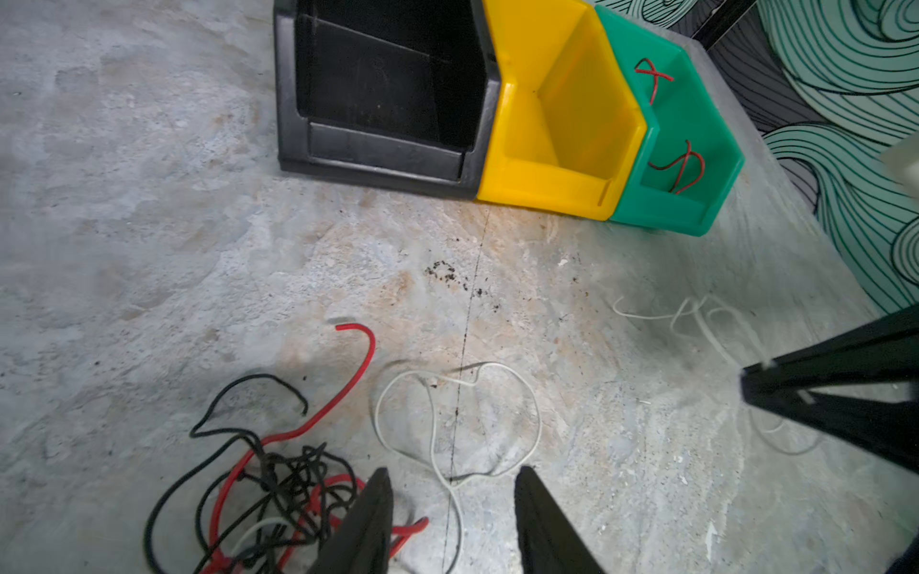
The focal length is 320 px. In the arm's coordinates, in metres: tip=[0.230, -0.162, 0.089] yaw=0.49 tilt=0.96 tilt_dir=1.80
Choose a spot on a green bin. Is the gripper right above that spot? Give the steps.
Green bin: pixel (661, 219)
Going straight down, the gripper lands at: (392, 473)
Gap right in the image ~ 0.214 m
Gap up in the image ~ 0.180 m
Image right, in the arm's axes = (cos(yaw), sin(yaw)) = (cos(0.49), sin(0.49)) = (0.882, 0.471)
Image up, in the arm's axes = (-sin(yaw), cos(yaw)) = (-0.471, 0.882)
Move = gap right * image right + gap up * image up = 0.214 * (0.882, 0.471) + 0.180 * (-0.471, 0.882) = (0.104, 0.260) m
Target = tip + move = (0.230, -0.162) + (0.104, 0.260) = (0.334, 0.098) m
Distance to move = sqrt(0.104**2 + 0.260**2) = 0.280 m
Lined up (within 0.02 m)? 0.280 >= 0.02, so no
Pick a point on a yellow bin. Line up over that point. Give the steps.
Yellow bin: pixel (547, 189)
Going straight down, the gripper lands at: (392, 473)
Gap right in the image ~ 0.093 m
Gap up in the image ~ 0.172 m
Image right, in the arm's axes = (cos(yaw), sin(yaw)) = (cos(0.49), sin(0.49)) = (0.882, 0.471)
Image up, in the arm's axes = (-sin(yaw), cos(yaw)) = (-0.471, 0.882)
Move = gap right * image right + gap up * image up = 0.093 * (0.882, 0.471) + 0.172 * (-0.471, 0.882) = (0.001, 0.196) m
Target = tip + move = (0.230, -0.162) + (0.001, 0.196) = (0.231, 0.034) m
Distance to move = sqrt(0.001**2 + 0.196**2) = 0.196 m
Lined up to begin with (within 0.02 m)? 0.196 >= 0.02, so no
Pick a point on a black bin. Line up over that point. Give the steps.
Black bin: pixel (372, 149)
Going straight down, the gripper lands at: (392, 473)
Gap right in the image ~ -0.032 m
Gap up in the image ~ 0.160 m
Image right, in the arm's axes = (cos(yaw), sin(yaw)) = (cos(0.49), sin(0.49)) = (0.882, 0.471)
Image up, in the arm's axes = (-sin(yaw), cos(yaw)) = (-0.471, 0.882)
Move = gap right * image right + gap up * image up = -0.032 * (0.882, 0.471) + 0.160 * (-0.471, 0.882) = (-0.104, 0.126) m
Target = tip + move = (0.230, -0.162) + (-0.104, 0.126) = (0.126, -0.036) m
Distance to move = sqrt((-0.104)**2 + 0.126**2) = 0.163 m
Lined up to begin with (within 0.02 m)? 0.163 >= 0.02, so no
